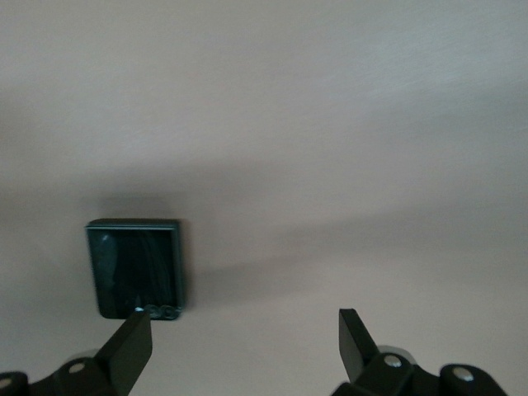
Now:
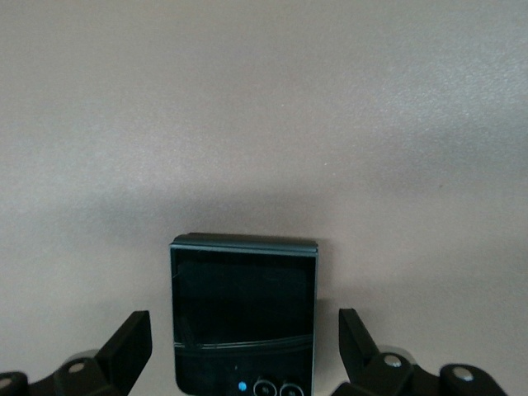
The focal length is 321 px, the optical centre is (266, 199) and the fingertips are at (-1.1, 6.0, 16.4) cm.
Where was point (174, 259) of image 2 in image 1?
[91, 237]
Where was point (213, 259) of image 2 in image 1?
[131, 234]
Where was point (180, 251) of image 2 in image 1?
[96, 231]
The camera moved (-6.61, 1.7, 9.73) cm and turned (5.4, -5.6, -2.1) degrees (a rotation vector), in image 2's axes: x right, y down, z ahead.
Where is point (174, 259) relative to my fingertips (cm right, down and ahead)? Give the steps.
In image 1: (91, 237)
Lens distortion: small
With the camera's turn undone = (91, 237) rotated by (-5.4, 5.6, 2.1) degrees = (126, 260)
Shift in x = 126 - 174 = -48 px
Pixels from centre = 126 - 266 = -140 px
Depth = (focal length * move right - pixels from centre * move ahead) / shift = (321 * (-6.61) - (-140) * 9.73) / (-48) = (-2121.81 - (-1362.2)) / (-48) = -759.61 / (-48) = 15.8 cm
Right of the camera = (x - centre x) * depth / focal length = (174 - 266) * 15.8 / 321 = -4.5 cm
Down from the camera = (y - centre y) * depth / focal length = (259 - 199) * 15.8 / 321 = 3.0 cm
Offset = (right, down, depth) - fingertips = (-4.5, 3.0, 15.8) - (-1.1, 6.0, 16.4) = (-3.4, -3.0, -0.6) cm
Between the fingers? no
